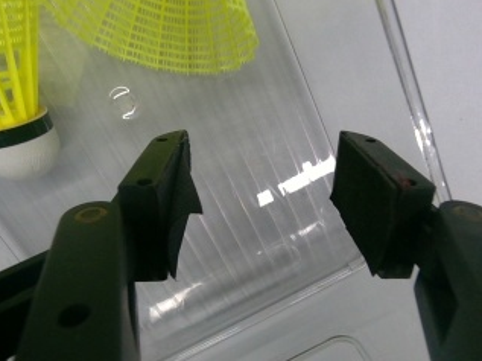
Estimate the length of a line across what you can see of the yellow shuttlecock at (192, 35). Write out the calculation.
True size: about 6.6 cm
Edges: (78, 35), (256, 35)
Size in the image = 256 - 78 = 178 px
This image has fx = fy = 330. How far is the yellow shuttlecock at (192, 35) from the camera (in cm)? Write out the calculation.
Depth = focal length * true size / size in the image = 330 * 6.6 / 178 = 12.2 cm
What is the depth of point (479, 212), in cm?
7.7
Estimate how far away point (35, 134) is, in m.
0.112
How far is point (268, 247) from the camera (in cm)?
16.9
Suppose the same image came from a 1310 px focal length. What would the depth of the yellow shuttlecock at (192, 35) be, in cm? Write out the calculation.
Depth = focal length * true size / size in the image = 1310 * 6.6 / 178 = 48.6 cm
